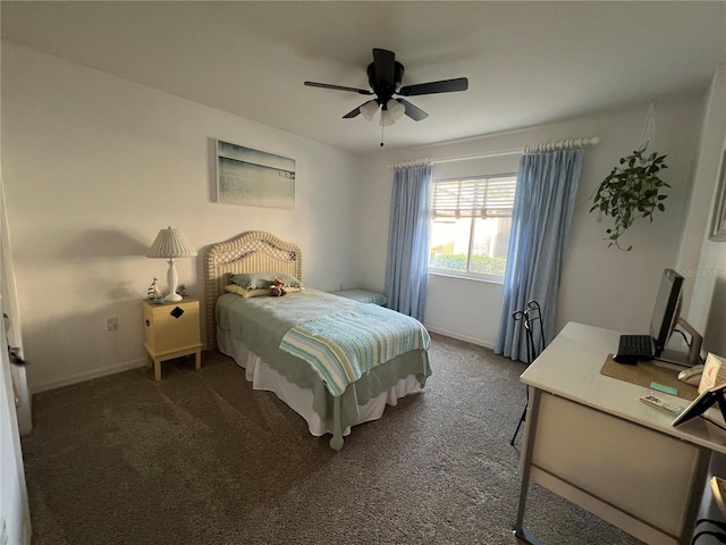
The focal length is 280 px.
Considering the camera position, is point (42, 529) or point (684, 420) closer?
point (684, 420)

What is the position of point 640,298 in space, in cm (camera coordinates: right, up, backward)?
(262, -24, -269)

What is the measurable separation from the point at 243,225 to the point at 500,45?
2913mm

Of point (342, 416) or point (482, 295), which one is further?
point (482, 295)

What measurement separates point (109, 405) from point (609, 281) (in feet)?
14.8

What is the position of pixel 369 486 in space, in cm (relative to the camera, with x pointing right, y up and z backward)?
(4, -120, -160)

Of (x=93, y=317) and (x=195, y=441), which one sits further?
(x=93, y=317)

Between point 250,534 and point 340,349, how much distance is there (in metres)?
0.98

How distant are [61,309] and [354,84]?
305 cm

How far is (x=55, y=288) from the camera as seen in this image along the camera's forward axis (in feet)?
7.55

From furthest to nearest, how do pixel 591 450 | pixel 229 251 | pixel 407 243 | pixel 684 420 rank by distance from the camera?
pixel 407 243 > pixel 229 251 > pixel 591 450 > pixel 684 420

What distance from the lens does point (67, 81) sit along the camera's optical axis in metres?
2.21

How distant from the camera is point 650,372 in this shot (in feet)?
4.58

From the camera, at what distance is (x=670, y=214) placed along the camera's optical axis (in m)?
2.50

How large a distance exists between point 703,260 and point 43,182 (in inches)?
192

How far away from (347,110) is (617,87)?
7.37ft

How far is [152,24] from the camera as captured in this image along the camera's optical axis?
1.77 m

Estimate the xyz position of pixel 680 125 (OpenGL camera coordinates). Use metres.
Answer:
(2.70, 1.25, -2.42)

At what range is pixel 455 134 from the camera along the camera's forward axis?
11.3 feet

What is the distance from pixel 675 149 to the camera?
2.45 meters

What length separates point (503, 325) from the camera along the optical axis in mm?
3375

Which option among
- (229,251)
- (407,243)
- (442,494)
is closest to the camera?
(442,494)

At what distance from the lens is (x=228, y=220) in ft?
10.6
